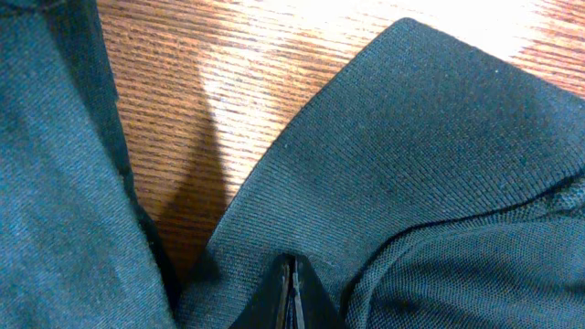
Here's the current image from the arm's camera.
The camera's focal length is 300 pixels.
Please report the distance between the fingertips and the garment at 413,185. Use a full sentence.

Measured from the fingertips, the garment at 413,185 is 4.7 centimetres away.

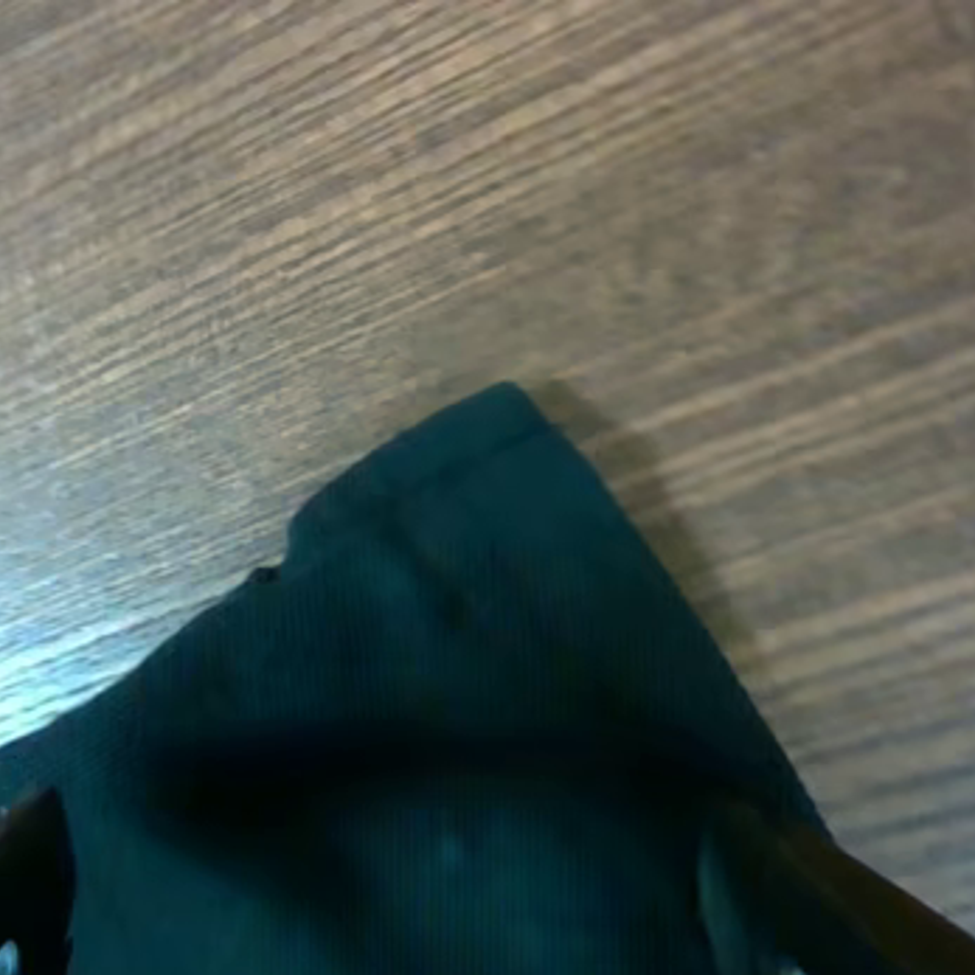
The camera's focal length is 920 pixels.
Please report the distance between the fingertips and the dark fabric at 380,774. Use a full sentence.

Measured from the fingertips, the dark fabric at 380,774 is 2.0 centimetres away.

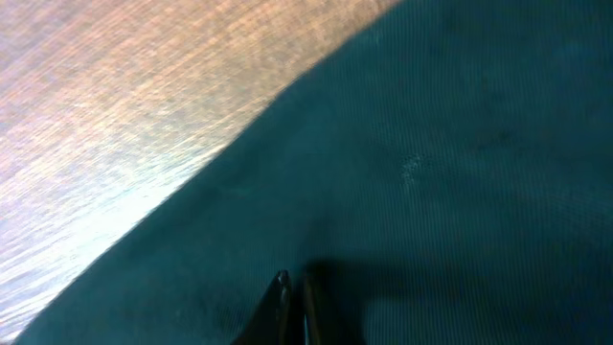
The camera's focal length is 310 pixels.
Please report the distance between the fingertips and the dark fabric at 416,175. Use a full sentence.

Measured from the fingertips, the dark fabric at 416,175 is 5.0 centimetres away.

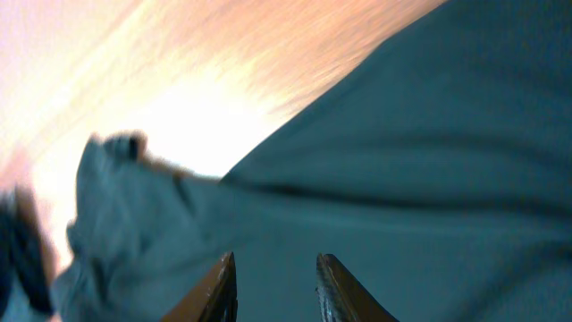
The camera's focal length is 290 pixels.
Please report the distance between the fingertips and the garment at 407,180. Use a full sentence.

Measured from the fingertips, the garment at 407,180 is 13.3 centimetres away.

